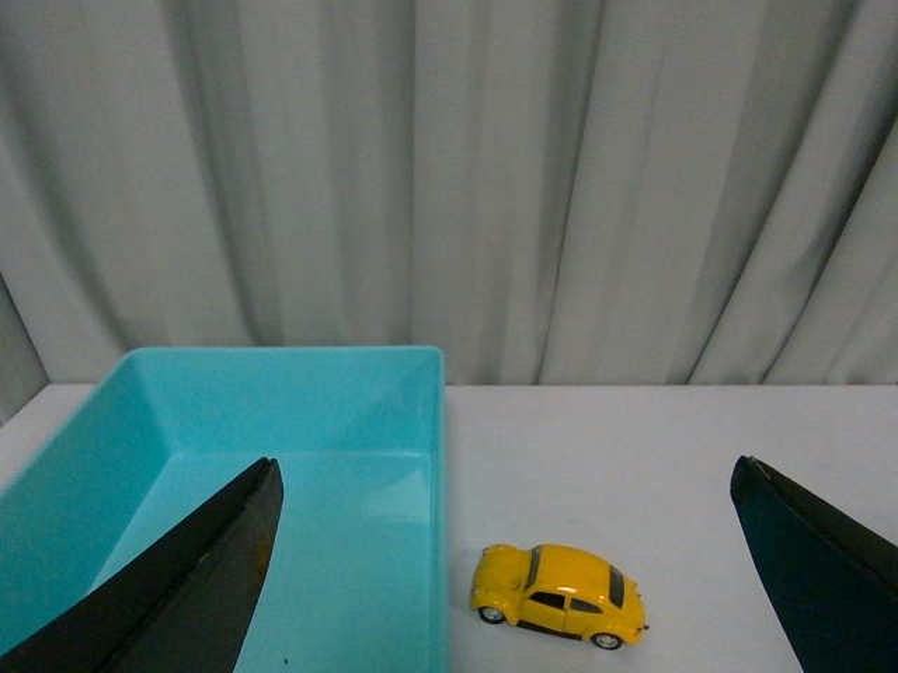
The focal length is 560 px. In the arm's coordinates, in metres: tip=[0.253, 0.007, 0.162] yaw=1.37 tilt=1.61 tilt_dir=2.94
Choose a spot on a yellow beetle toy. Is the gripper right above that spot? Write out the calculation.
Yellow beetle toy: pixel (561, 593)
Where the gripper would land: below the picture
Error right in the picture ≈ 0.063 m
Error up in the picture ≈ 0.141 m
Picture right, in the arm's axes = (cos(yaw), sin(yaw)) = (cos(1.37), sin(1.37)) = (0.199, 0.980)
Picture up, in the arm's axes = (-sin(yaw), cos(yaw)) = (-0.980, 0.199)
Move = error right × picture right + error up × picture up = 0.063 × (0.199, 0.980) + 0.141 × (-0.980, 0.199) = (-0.126, 0.090) m
Target = tip + move = (0.253, 0.007) + (-0.126, 0.090) = (0.127, 0.097) m
Distance to move = √((-0.126)² + 0.090²) = 0.155 m
Lined up (within 0.02 m)? 0.155 ≥ 0.02, so no
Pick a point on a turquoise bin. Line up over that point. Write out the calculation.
Turquoise bin: pixel (439, 463)
Where the gripper would land: below the picture
Error right in the picture ≈ -0.010 m
Error up in the picture ≈ 0.175 m
Picture right, in the arm's axes = (cos(yaw), sin(yaw)) = (cos(1.37), sin(1.37)) = (0.199, 0.980)
Picture up, in the arm's axes = (-sin(yaw), cos(yaw)) = (-0.980, 0.199)
Move = error right × picture right + error up × picture up = -0.010 × (0.199, 0.980) + 0.175 × (-0.980, 0.199) = (-0.173, 0.025) m
Target = tip + move = (0.253, 0.007) + (-0.173, 0.025) = (0.080, 0.032) m
Distance to move = √((-0.173)² + 0.025²) = 0.175 m
Lined up to begin with (within 0.02 m)? 0.175 ≥ 0.02, so no
